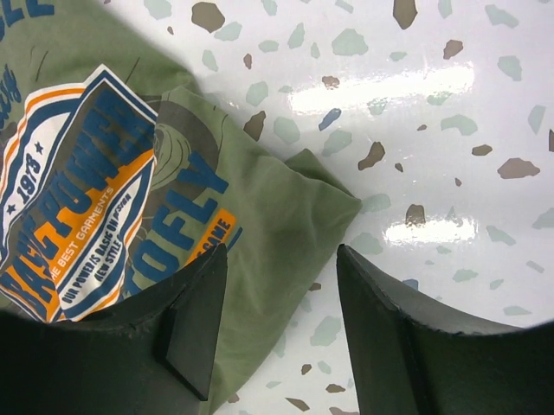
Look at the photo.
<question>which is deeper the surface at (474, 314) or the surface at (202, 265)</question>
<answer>surface at (474, 314)</answer>
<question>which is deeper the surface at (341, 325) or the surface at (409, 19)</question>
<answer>surface at (341, 325)</answer>
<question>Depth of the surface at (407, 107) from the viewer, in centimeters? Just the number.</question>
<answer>19.3</answer>
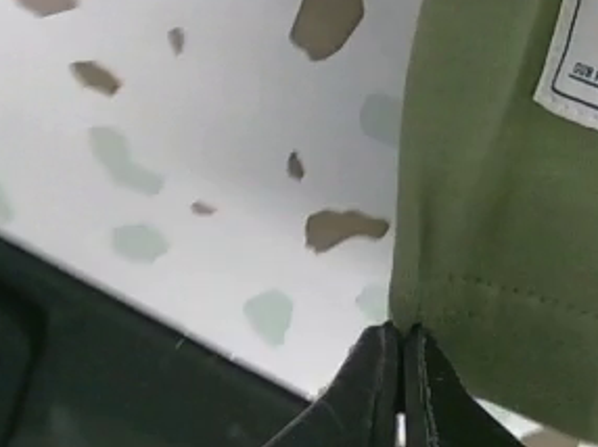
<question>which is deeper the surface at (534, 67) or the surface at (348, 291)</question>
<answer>surface at (348, 291)</answer>
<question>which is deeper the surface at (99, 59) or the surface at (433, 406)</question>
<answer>surface at (99, 59)</answer>
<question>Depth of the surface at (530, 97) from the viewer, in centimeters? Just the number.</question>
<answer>14.0</answer>
